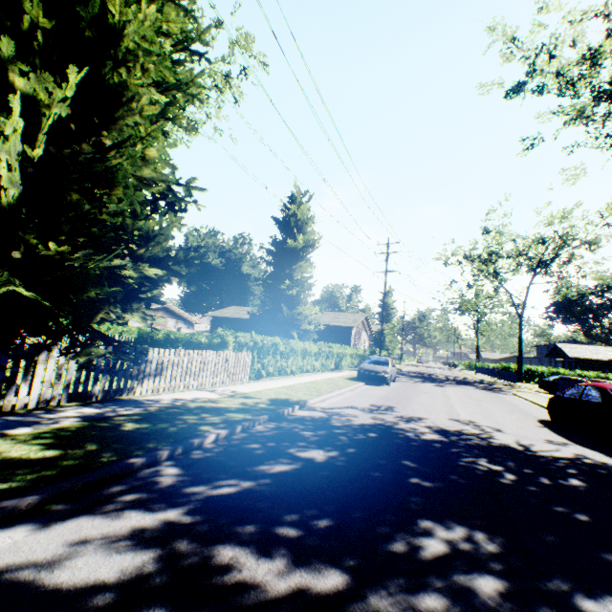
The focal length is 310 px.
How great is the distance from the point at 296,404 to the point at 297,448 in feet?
11.2

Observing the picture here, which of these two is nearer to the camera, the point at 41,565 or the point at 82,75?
the point at 41,565

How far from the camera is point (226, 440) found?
18.0ft

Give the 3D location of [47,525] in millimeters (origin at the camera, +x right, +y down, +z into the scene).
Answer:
(-2306, 1957, 2729)

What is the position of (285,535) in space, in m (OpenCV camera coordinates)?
(-0.20, 2.19, 2.92)

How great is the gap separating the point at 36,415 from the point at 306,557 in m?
5.48

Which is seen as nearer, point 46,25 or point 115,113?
point 46,25

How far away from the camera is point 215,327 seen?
42.8 metres

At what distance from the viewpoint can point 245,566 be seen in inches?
97.3

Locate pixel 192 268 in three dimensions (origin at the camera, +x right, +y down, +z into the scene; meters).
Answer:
(-2.53, -0.84, 6.84)

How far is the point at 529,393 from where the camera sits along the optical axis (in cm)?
2241

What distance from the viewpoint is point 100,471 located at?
3.57m

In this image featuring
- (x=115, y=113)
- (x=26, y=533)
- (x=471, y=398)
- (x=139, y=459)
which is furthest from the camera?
(x=471, y=398)

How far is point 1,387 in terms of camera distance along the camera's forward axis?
5434 mm

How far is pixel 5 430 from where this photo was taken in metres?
4.53

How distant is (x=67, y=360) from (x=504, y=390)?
27.9 metres

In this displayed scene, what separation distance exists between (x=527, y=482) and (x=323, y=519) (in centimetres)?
380

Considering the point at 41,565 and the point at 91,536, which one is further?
the point at 91,536

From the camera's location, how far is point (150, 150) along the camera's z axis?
6.46m

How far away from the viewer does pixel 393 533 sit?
3146 mm

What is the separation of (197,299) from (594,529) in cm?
6460

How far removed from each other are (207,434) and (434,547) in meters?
3.79

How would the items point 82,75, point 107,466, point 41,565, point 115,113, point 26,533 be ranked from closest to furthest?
point 41,565, point 26,533, point 107,466, point 82,75, point 115,113
